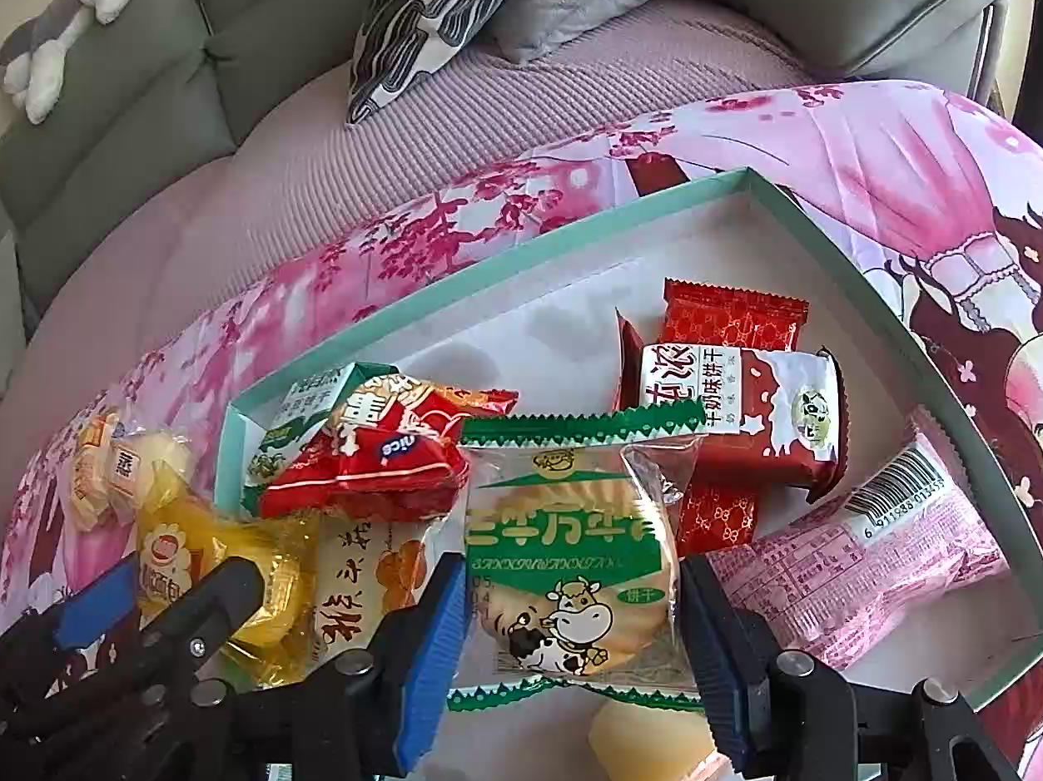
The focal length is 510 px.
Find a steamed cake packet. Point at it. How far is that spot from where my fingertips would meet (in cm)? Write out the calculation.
Where the fingertips would meet: at (572, 571), depth ≈ 12.9 cm
Steamed cake packet: at (569, 498), depth ≈ 11.6 cm
Ahead = object depth - fingertip depth = 11.6 - 12.9 = -1.3 cm
Right of the fingertips ≈ -0.1 cm
Down from the fingertips ≈ -2.1 cm
Straight-line distance = sqrt(ahead^2 + right^2 + down^2) = sqrt((-1.3)^2 + (-0.1)^2 + (-2.1)^2) = 2.5 cm
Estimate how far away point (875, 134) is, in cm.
23.7
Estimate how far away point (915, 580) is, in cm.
10.8
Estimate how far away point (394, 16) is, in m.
0.320
